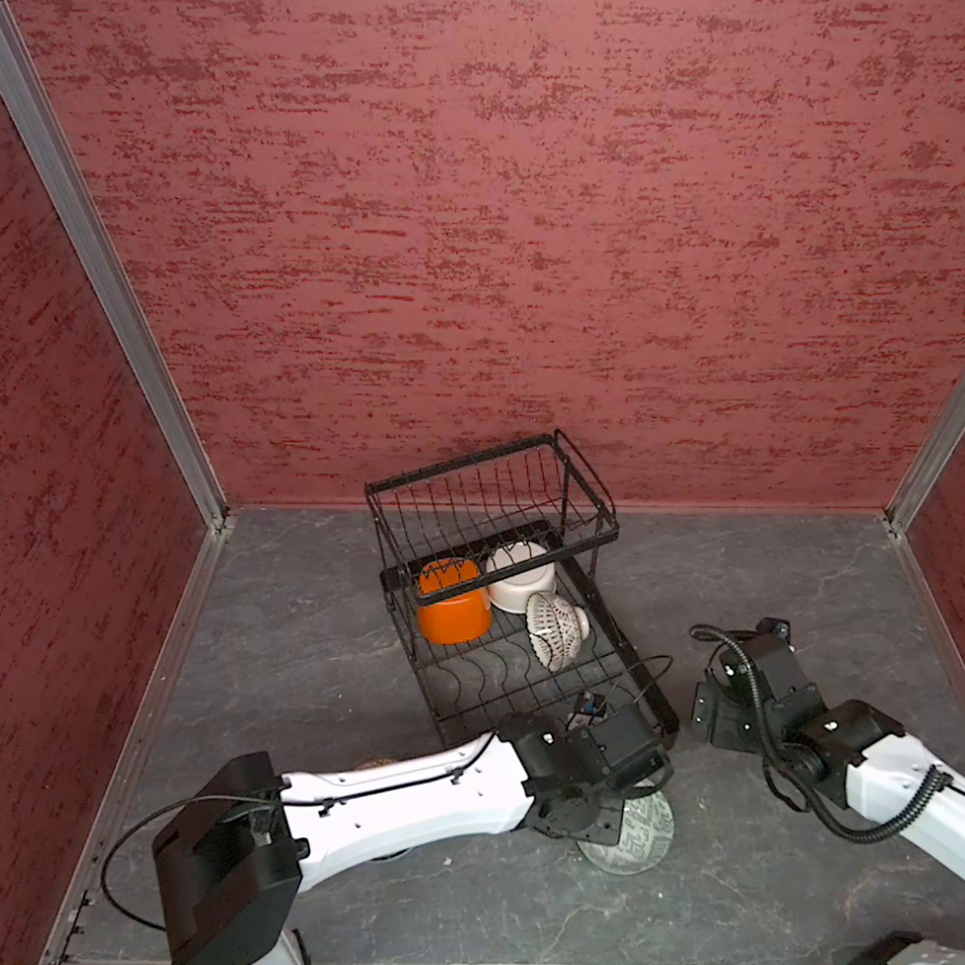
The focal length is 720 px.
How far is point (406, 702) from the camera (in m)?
1.001
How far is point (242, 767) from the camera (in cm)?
46.2
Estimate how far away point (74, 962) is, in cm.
80.1
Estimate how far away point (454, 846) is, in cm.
87.3
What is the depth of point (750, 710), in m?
0.666
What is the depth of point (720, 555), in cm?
118.5
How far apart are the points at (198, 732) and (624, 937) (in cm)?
61.1
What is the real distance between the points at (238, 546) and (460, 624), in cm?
44.1
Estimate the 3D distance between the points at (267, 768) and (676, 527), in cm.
89.4
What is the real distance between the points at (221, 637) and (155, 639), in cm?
11.6
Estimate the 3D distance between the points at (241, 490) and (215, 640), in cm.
31.1
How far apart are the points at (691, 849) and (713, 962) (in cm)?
12.4
